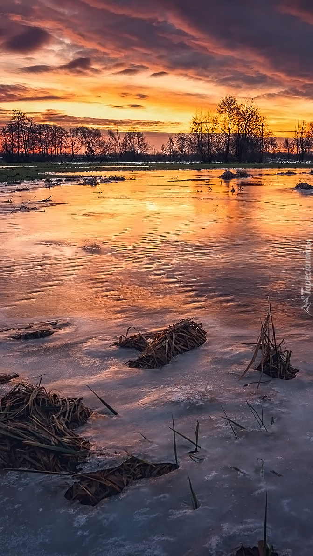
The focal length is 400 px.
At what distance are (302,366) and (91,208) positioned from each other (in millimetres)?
13495

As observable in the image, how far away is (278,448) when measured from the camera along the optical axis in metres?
2.36

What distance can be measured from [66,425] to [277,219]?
10638mm

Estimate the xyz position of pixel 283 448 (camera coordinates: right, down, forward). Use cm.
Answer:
(74, 100, 235)

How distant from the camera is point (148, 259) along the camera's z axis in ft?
24.2

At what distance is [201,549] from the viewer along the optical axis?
1.78 metres

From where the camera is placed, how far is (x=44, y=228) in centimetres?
1107

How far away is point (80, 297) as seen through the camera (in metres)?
5.43

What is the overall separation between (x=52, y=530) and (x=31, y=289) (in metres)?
4.21

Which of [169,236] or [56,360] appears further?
[169,236]

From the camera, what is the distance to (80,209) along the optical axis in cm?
1536

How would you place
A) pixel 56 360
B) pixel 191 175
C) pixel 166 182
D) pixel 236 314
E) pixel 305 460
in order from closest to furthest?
pixel 305 460, pixel 56 360, pixel 236 314, pixel 166 182, pixel 191 175

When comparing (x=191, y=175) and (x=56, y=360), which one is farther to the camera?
(x=191, y=175)

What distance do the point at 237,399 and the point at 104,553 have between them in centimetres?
141

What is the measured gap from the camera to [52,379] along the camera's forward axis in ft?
10.7

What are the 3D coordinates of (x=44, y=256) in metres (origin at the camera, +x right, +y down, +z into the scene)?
(-2.17, -0.41, 7.76)

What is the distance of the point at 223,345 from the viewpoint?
3.83m

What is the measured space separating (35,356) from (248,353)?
195cm

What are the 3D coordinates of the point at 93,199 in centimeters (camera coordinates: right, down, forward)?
(-301, -377, 1938)

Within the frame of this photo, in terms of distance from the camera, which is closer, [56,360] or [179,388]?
[179,388]

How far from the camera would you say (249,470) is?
2191 millimetres

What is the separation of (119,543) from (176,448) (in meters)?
0.67

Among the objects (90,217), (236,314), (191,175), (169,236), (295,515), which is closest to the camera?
(295,515)
